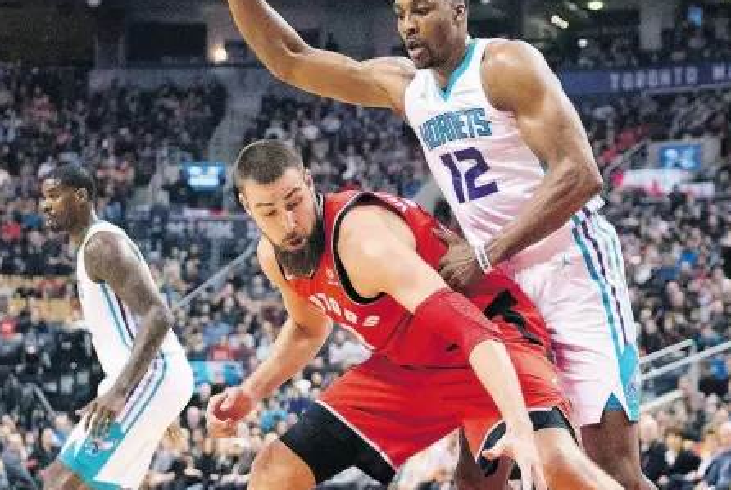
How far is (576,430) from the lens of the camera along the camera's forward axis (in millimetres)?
4273

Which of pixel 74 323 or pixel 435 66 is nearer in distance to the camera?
pixel 435 66

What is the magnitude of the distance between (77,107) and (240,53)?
160 inches

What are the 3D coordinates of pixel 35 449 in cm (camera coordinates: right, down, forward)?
(-393, 244, 1838)

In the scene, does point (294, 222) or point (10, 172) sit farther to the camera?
point (10, 172)

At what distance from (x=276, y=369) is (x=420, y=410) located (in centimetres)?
52

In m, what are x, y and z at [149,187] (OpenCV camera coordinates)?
(-3.81, -1.02, 27.57)

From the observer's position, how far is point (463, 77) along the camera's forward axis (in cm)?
464

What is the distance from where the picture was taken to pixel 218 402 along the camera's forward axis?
15.2 feet

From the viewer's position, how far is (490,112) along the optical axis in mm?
4585

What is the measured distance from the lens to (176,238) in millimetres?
24759

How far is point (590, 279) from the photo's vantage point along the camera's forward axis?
186 inches

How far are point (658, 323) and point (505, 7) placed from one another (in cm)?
1369

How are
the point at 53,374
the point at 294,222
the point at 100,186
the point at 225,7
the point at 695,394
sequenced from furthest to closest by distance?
1. the point at 225,7
2. the point at 100,186
3. the point at 53,374
4. the point at 695,394
5. the point at 294,222

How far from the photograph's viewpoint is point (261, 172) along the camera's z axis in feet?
13.7

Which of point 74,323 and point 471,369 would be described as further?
point 74,323

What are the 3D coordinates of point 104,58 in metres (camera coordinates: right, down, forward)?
(-5.32, -3.81, 31.77)

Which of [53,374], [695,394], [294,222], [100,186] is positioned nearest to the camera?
[294,222]

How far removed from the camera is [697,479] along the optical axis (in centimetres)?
1343

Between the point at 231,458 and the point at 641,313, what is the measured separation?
5.69 metres

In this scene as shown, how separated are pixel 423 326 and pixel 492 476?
62 cm

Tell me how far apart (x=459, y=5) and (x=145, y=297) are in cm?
227

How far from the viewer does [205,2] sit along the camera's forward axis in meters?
32.2
